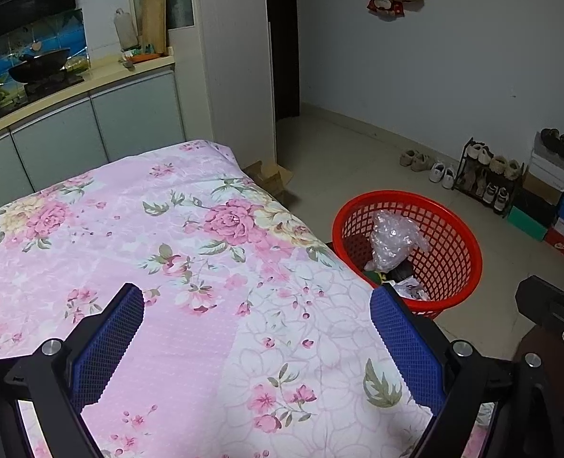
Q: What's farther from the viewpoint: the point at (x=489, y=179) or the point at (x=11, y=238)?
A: the point at (x=489, y=179)
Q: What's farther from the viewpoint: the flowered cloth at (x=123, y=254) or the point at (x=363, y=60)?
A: the point at (x=363, y=60)
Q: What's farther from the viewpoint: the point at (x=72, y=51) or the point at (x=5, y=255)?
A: the point at (x=72, y=51)
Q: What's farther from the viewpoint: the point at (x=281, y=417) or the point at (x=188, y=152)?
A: the point at (x=188, y=152)
